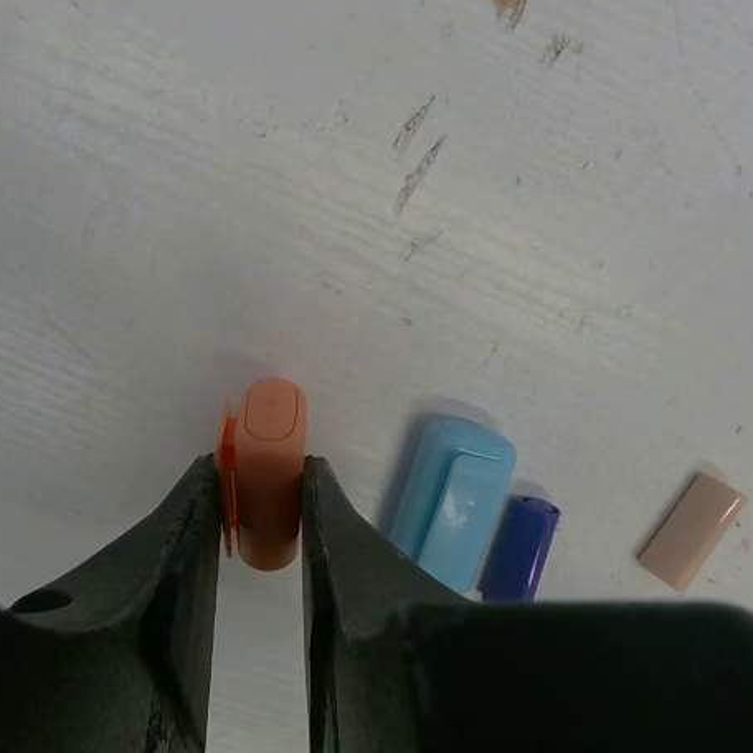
fingertips to the orange cap	2.1 centimeters
